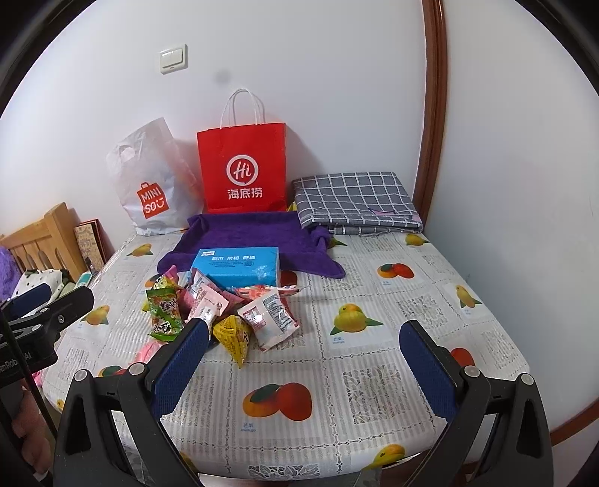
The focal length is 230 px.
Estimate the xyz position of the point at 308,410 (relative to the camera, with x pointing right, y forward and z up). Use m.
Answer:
(0.005, 0.229, -0.183)

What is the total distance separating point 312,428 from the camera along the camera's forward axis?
8.21 inches

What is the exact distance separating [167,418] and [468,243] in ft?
2.549

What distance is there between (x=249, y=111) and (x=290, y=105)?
0.391 ft

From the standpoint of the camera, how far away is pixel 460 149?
51.2cm

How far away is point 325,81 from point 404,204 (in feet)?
1.427

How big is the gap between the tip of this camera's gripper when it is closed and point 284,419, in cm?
17.9

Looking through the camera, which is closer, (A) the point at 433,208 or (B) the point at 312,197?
(B) the point at 312,197

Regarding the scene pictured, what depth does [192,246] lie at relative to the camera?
515 millimetres

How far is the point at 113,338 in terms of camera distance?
279 mm

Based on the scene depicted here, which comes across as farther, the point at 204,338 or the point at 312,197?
the point at 312,197

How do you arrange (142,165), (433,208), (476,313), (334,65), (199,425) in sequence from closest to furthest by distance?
1. (199,425)
2. (476,313)
3. (142,165)
4. (334,65)
5. (433,208)

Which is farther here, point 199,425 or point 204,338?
point 199,425

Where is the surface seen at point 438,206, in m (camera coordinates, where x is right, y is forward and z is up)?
(0.456, 0.675, 0.165)

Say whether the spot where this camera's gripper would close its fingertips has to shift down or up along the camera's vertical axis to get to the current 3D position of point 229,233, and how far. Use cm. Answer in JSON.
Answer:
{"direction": "up", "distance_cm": 9.4}

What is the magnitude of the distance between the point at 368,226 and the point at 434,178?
35.0 cm

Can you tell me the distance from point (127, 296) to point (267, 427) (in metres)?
0.381

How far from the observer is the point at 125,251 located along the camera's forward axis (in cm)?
50.4

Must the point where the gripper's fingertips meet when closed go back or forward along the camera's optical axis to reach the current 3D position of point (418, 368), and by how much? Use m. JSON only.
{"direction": "back", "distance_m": 0.046}

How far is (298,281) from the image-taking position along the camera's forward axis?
433mm

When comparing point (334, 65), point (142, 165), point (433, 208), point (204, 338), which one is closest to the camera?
point (204, 338)

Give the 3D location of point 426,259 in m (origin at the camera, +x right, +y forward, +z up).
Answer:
(0.290, 0.492, -0.010)

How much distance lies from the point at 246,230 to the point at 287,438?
496mm

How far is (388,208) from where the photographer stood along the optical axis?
62.4 cm

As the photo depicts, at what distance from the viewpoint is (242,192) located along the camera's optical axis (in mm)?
590

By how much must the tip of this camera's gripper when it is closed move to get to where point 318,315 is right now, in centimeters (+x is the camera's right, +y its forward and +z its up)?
(2.1, 23.1, -6.0)

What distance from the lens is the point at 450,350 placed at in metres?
0.279
